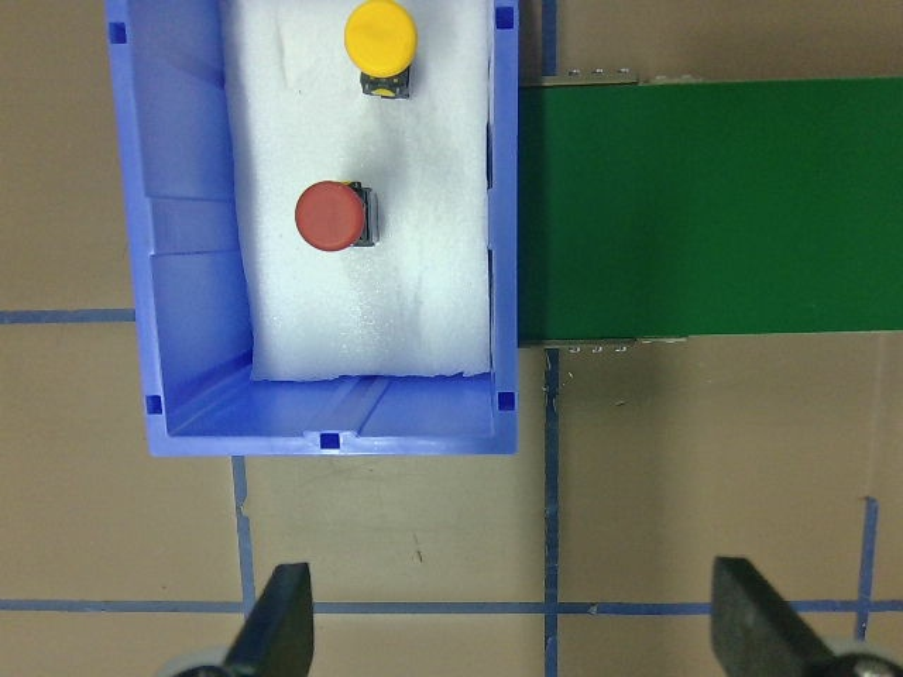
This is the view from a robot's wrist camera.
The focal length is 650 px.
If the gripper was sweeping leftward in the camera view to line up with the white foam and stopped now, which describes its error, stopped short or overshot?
stopped short
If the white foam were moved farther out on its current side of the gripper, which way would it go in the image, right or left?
left
